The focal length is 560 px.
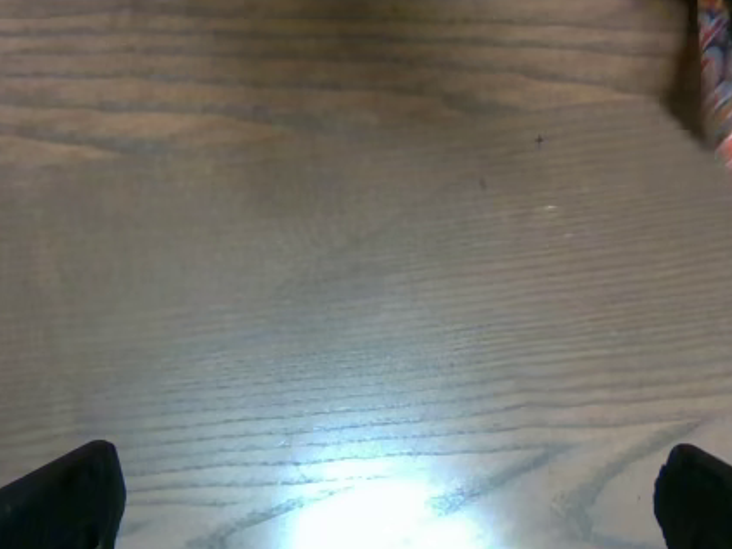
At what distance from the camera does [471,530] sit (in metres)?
0.293

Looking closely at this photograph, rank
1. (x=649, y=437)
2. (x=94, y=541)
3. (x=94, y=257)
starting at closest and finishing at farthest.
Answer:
(x=94, y=541), (x=94, y=257), (x=649, y=437)

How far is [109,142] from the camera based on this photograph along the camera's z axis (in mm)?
275

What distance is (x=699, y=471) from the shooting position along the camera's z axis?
0.270 feet

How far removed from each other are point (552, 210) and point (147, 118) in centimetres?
20.9

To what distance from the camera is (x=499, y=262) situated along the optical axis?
292 millimetres

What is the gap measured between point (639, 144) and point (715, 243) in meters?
0.070

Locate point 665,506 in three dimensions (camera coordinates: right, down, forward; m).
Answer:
(0.051, 0.039, 0.092)

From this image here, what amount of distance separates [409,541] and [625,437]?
0.424 ft

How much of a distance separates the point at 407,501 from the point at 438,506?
1.7 centimetres

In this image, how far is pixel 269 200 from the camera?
0.923 feet

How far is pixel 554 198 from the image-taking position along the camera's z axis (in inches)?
11.55

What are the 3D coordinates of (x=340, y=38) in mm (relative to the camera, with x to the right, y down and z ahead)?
(-13, -118, 283)

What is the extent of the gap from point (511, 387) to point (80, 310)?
219 millimetres

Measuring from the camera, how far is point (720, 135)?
0.295 metres

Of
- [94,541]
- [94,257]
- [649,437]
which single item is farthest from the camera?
[649,437]

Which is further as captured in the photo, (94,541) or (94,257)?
(94,257)

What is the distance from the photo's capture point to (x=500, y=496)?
294mm

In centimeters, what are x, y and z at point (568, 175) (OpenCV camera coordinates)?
(10.8, -5.2, 29.4)

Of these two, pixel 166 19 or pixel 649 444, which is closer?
pixel 166 19

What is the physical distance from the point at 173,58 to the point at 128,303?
12.2 cm

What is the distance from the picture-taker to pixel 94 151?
0.274m

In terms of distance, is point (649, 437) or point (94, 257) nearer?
point (94, 257)
